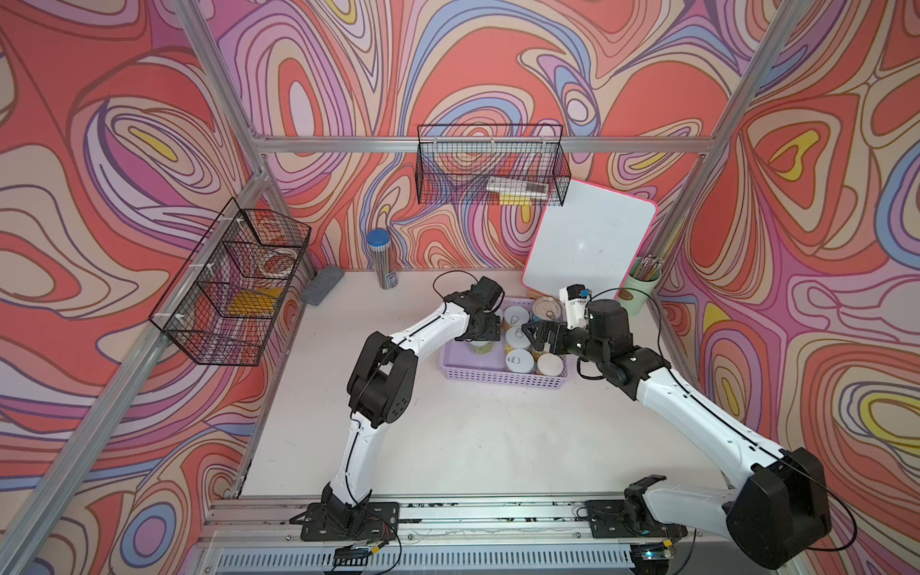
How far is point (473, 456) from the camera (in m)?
0.84
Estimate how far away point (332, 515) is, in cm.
65.0
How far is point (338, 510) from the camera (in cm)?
64.0
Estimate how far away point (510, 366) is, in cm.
92.9
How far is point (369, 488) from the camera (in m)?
0.66
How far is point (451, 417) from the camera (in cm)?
90.9
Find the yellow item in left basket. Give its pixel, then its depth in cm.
(252, 302), 72.8 cm
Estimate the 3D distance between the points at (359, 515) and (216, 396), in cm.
43.8
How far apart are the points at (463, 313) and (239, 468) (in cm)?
70.4
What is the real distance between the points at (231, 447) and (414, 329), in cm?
60.7
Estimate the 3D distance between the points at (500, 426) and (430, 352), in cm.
38.0
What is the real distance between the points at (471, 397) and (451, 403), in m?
0.06
